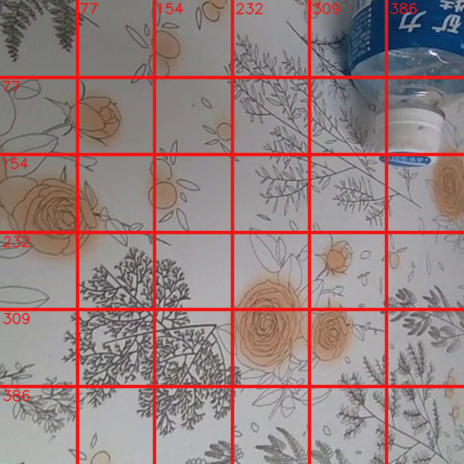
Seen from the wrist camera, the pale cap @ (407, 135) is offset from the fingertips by 84 mm right.
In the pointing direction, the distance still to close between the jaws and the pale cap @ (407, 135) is 150 mm.
